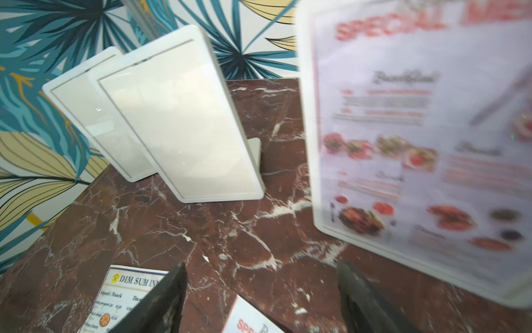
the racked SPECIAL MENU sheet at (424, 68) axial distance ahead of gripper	4 cm
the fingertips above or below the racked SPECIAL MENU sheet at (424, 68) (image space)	below
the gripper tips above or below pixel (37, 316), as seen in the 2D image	above
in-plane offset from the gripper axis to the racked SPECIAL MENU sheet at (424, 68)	right by 8 cm / up by 9 cm
